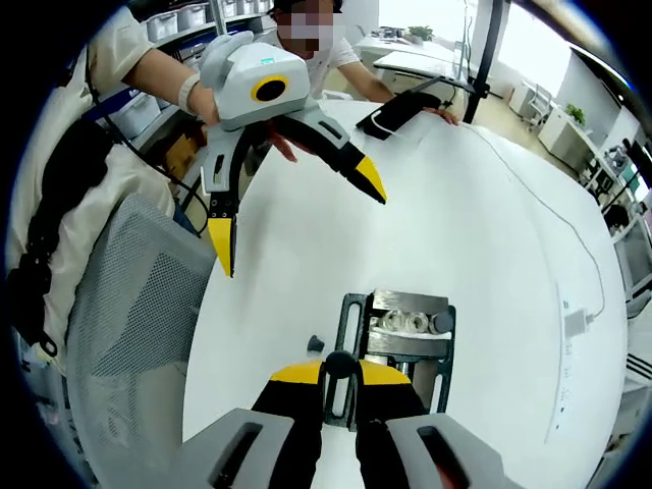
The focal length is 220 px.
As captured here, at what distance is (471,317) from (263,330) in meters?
0.251

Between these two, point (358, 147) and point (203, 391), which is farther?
point (358, 147)

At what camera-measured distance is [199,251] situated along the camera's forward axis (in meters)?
0.259

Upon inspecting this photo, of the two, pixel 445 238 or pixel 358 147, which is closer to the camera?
pixel 445 238

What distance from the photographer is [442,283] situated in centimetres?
24.4

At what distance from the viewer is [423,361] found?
0.185 m

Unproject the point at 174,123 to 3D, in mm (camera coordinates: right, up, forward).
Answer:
(-1234, 1034, 1066)

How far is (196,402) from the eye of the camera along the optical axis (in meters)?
0.183

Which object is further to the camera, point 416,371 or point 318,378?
point 416,371

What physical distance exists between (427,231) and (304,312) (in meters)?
0.193

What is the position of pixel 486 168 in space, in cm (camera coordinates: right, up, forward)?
(31.6, 18.8, 34.3)

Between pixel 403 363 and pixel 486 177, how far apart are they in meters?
0.380

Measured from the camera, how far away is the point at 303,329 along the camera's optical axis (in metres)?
0.228

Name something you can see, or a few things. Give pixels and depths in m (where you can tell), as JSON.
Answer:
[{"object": "glass vial", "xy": [399, 321]}, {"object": "loose rubber stopper", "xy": [317, 345], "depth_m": 0.213}, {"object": "dark stopper", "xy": [440, 322], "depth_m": 0.166}, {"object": "dark vise", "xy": [351, 307], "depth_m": 0.236}, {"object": "white power strip", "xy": [576, 321]}, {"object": "mesh chair", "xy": [133, 307]}]

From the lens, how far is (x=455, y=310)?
0.224 m

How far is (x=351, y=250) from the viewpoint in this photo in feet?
0.880

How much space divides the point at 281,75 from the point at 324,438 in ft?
1.070

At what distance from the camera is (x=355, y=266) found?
0.849 ft
